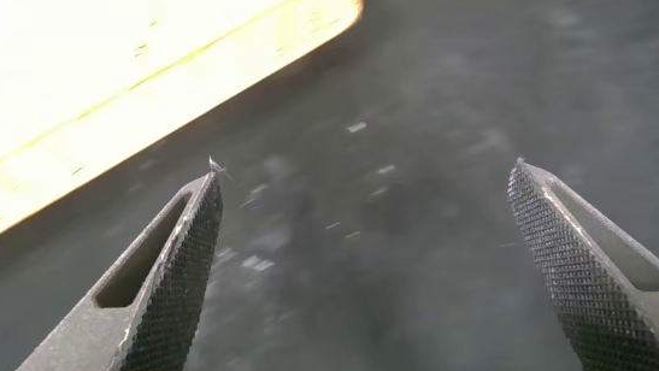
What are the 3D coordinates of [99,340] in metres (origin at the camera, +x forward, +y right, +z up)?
(0.071, -0.043, -0.029)

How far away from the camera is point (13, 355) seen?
22.9 cm

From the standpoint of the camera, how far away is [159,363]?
82mm

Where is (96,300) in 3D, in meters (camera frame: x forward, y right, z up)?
(0.080, -0.048, -0.024)

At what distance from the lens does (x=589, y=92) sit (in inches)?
11.19

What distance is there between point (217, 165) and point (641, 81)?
31.7 cm

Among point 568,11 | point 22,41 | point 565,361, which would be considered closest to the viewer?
point 565,361

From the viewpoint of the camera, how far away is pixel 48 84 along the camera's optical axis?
276 millimetres

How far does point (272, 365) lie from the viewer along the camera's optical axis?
22.7cm

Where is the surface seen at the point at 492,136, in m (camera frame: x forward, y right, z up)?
(0.273, 0.115, 0.034)

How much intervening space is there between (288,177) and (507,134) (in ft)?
0.52

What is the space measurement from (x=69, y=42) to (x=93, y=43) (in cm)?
1.8

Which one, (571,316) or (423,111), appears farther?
(423,111)

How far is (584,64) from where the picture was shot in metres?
0.29

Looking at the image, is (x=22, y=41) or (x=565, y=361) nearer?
(x=565, y=361)

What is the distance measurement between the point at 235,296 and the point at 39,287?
4.88 inches

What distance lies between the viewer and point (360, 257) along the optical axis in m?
0.25

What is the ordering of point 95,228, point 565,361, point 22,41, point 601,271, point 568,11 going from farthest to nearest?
1. point 568,11
2. point 22,41
3. point 95,228
4. point 565,361
5. point 601,271

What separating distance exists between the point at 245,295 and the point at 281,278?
0.02 m

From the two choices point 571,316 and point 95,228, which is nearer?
point 571,316

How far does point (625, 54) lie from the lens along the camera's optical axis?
0.29 m

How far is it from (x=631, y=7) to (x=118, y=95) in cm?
38.0

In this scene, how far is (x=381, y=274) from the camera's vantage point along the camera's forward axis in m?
0.24
